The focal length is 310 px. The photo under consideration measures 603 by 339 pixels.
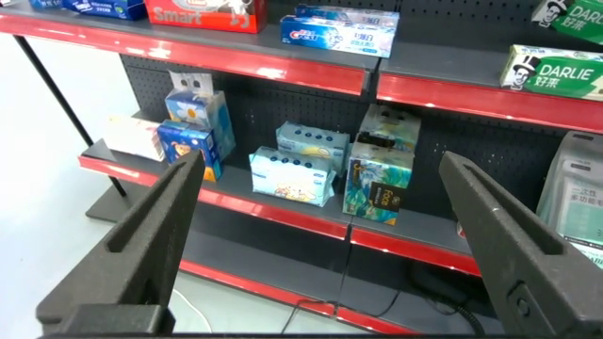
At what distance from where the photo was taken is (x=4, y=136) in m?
1.821

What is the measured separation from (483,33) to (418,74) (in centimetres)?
26.4

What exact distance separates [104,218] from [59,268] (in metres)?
0.244

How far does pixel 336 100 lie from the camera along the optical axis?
0.831m

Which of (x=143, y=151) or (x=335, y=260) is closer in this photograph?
(x=143, y=151)

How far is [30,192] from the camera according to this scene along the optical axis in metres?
1.517

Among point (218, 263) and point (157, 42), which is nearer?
point (157, 42)

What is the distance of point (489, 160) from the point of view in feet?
2.674

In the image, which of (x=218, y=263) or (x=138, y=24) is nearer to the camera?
(x=138, y=24)

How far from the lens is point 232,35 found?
1.934 ft

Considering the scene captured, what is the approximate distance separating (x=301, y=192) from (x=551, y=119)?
1.682ft

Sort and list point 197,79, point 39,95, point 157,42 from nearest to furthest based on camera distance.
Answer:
point 157,42 < point 197,79 < point 39,95

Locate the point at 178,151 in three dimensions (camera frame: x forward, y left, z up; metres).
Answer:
(0.821, 0.329, 0.066)

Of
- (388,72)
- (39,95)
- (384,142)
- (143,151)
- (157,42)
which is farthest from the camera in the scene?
(39,95)

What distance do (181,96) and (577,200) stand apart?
999 mm

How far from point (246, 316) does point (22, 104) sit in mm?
2017

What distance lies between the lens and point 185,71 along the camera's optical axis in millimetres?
824

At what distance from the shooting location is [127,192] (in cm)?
144.3

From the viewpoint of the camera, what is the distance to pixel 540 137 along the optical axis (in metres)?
0.740

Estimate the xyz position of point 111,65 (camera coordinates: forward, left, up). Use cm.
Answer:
(202.7, 126.6, 73.6)

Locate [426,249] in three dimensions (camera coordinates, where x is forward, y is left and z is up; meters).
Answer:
(0.722, -0.293, -0.173)

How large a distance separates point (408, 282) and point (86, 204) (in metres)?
1.460

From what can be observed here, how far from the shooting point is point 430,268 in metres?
1.068
